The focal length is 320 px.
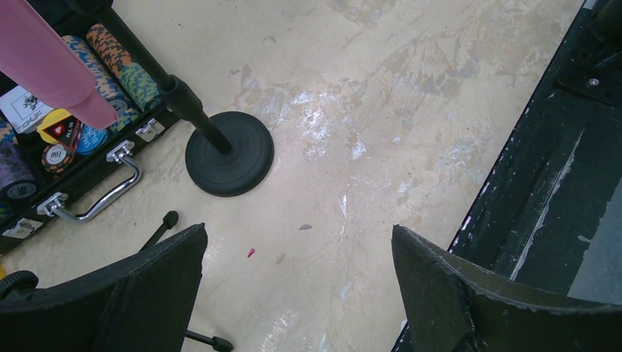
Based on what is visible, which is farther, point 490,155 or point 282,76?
point 282,76

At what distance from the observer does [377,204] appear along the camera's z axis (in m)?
0.356

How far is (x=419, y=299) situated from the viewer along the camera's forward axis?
0.109 metres

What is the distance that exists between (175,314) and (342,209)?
0.851 feet

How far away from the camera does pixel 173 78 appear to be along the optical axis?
254 millimetres

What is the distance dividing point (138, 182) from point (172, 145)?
2.42 inches

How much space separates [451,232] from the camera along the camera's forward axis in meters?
0.338

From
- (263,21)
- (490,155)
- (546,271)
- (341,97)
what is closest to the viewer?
(546,271)

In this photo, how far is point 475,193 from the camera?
1.143 feet

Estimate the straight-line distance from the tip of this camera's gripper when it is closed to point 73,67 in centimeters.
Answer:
15.3

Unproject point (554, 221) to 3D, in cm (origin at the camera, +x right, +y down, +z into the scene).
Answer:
(24.8, 4.4, 32.4)

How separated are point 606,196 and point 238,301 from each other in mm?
403

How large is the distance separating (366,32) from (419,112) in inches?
5.50

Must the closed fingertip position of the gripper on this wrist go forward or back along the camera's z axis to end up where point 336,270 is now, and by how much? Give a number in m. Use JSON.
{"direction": "forward", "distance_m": 0.190}

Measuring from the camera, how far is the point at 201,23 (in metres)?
0.465

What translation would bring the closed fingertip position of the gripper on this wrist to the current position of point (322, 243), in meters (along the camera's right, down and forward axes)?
(0.015, 0.047, 0.201)

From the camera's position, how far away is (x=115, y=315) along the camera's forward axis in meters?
0.079

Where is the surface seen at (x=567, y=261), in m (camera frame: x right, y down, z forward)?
(0.251, 0.083, 0.311)

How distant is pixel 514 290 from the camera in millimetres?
73

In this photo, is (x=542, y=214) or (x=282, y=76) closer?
(x=542, y=214)

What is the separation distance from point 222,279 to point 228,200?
3.54 inches

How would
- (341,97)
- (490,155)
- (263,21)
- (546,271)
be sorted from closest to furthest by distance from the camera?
(546,271) < (490,155) < (341,97) < (263,21)

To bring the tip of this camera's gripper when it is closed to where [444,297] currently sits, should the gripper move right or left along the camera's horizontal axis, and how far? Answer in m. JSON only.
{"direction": "right", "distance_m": 0.045}

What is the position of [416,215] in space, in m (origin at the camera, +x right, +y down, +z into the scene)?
(0.112, 0.041, 0.348)

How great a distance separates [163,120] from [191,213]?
0.123m

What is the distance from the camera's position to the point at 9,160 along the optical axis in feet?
1.230
